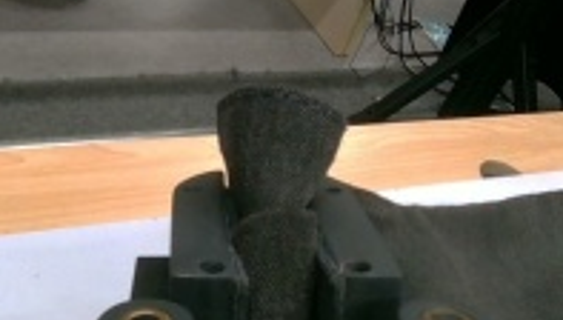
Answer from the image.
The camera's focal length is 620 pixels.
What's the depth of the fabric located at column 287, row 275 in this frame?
8.8cm
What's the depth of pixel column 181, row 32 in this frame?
173.2cm
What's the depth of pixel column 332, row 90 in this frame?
174.9cm
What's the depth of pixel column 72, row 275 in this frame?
35.2cm
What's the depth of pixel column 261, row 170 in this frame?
10.0cm
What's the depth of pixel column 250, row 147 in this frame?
10.3cm
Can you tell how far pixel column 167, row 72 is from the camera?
157.9cm
